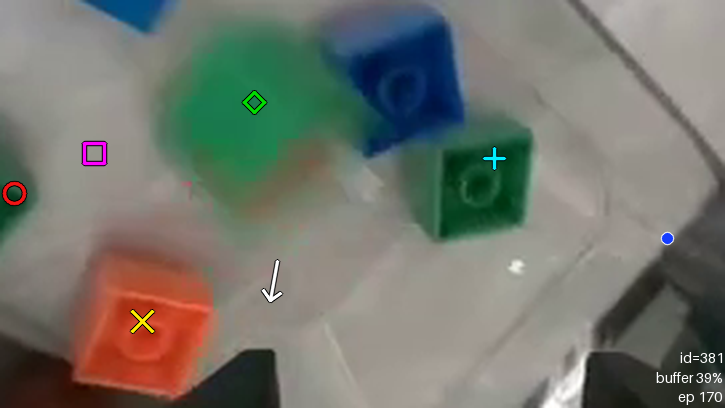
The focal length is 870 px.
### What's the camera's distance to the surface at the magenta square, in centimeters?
24.0 centimeters

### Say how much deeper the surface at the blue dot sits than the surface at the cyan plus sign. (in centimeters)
8.5 centimeters

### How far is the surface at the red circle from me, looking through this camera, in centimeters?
22.2 centimeters

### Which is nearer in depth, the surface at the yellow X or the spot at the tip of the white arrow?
the surface at the yellow X

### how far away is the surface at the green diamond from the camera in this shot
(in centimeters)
25.1 centimeters

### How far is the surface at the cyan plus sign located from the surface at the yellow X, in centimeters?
11.4 centimeters

